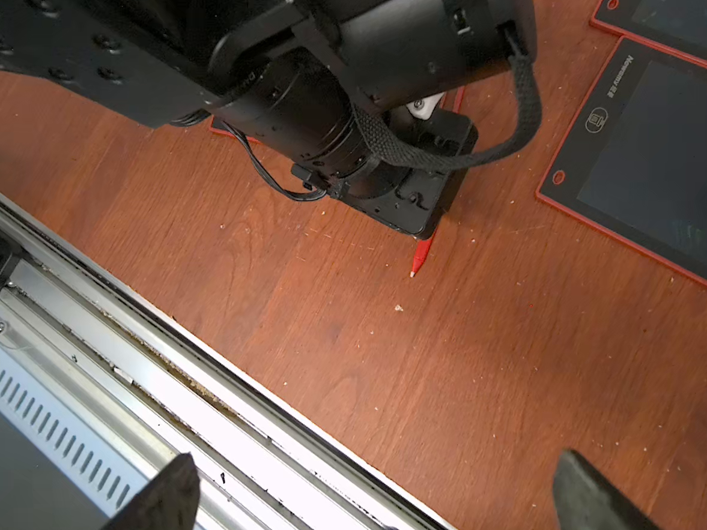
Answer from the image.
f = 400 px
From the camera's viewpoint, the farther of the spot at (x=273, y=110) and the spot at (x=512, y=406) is the spot at (x=512, y=406).
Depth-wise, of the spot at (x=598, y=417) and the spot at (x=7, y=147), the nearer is the spot at (x=598, y=417).
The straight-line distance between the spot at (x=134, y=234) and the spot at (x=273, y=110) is 28.9 centimeters.
